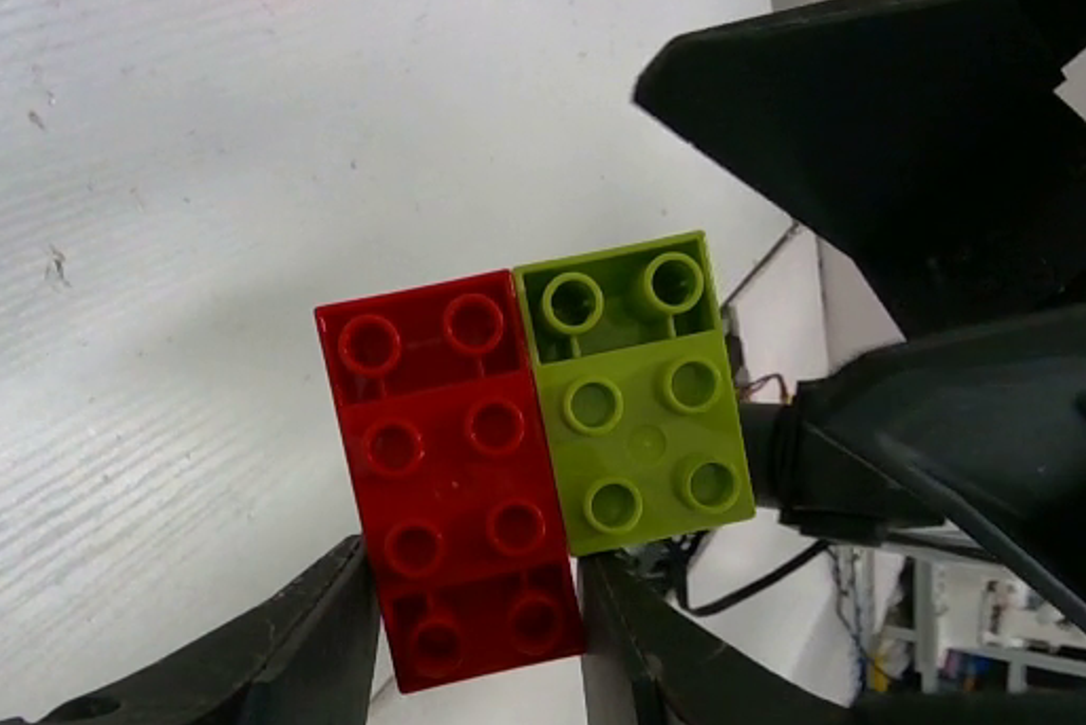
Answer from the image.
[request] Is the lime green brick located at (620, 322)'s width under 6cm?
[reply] yes
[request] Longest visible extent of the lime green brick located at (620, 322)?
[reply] ~4.7cm
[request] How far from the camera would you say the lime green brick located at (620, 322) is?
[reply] ~13.7cm
